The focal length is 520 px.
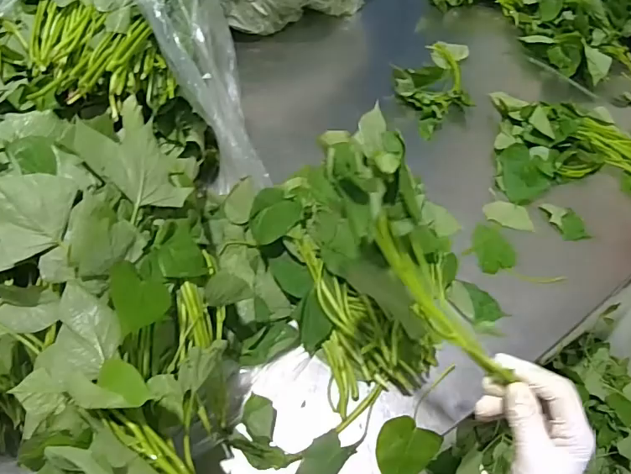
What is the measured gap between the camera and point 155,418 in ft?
1.187

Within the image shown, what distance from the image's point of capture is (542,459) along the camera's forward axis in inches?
11.92

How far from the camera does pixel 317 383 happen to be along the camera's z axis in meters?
0.517

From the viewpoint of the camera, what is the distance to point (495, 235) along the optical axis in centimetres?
63.7

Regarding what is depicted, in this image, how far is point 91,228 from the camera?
0.359 meters

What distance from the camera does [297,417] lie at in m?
0.494

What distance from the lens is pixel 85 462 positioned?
26.0cm

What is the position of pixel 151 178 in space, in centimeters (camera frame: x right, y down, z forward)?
(-14.3, -5.3, 43.2)

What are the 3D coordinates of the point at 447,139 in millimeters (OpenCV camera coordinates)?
(207, -158, 796)

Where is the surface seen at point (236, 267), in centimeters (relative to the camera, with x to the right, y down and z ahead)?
(-8.5, 3.1, 54.5)

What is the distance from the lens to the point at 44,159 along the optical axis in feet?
1.252

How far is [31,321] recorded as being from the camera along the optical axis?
0.358 meters
